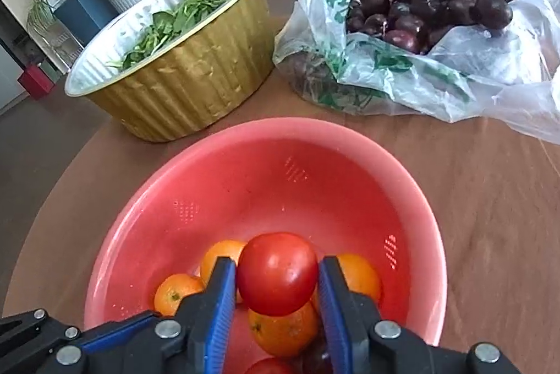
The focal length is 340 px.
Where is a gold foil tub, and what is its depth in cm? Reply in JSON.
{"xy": [175, 93], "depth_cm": 26.9}
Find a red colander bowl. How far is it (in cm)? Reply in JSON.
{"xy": [316, 180], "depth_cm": 19.8}
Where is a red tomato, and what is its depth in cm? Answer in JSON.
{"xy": [275, 277], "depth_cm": 11.2}
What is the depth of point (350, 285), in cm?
15.0
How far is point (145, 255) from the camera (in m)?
0.207
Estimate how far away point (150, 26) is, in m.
0.397
